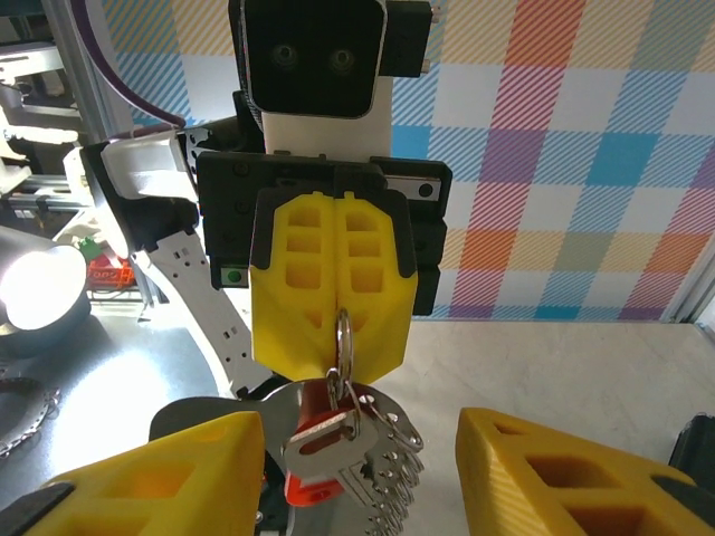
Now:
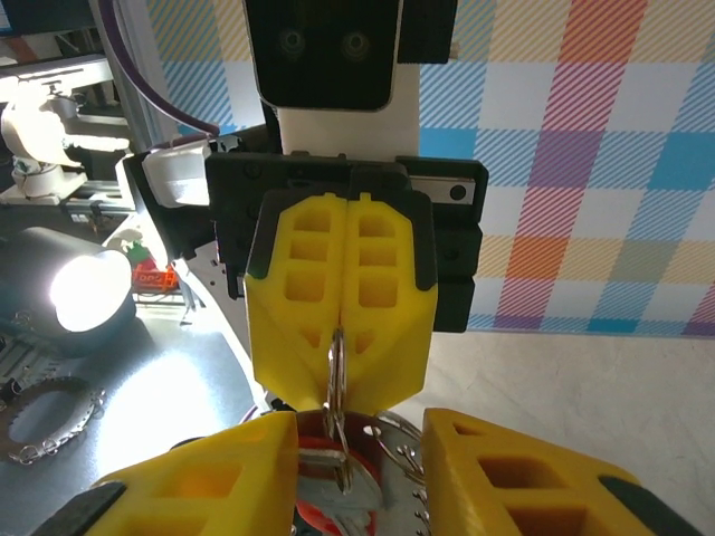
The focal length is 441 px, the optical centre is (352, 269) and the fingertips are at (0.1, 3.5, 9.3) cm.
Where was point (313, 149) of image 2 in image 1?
[295, 149]
